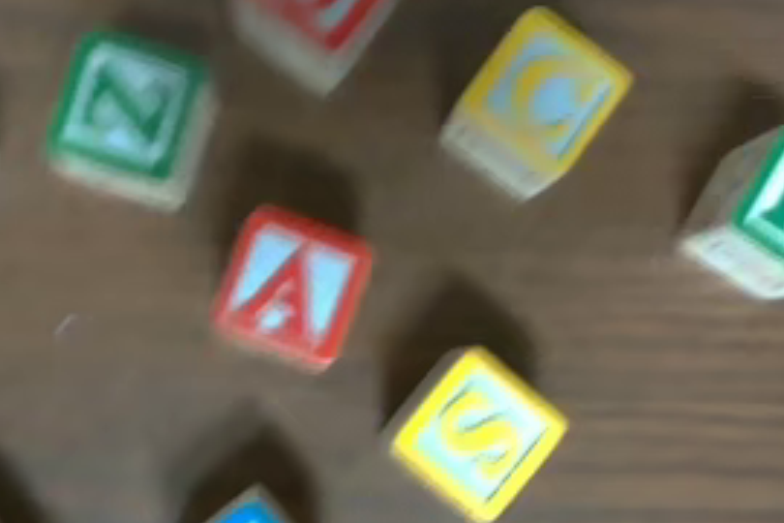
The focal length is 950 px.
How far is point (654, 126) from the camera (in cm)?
25.0
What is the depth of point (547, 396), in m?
0.248
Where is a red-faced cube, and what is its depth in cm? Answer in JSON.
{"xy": [297, 280], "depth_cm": 21.5}
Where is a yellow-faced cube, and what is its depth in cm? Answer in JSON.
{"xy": [477, 437], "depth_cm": 21.7}
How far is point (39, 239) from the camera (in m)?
0.242
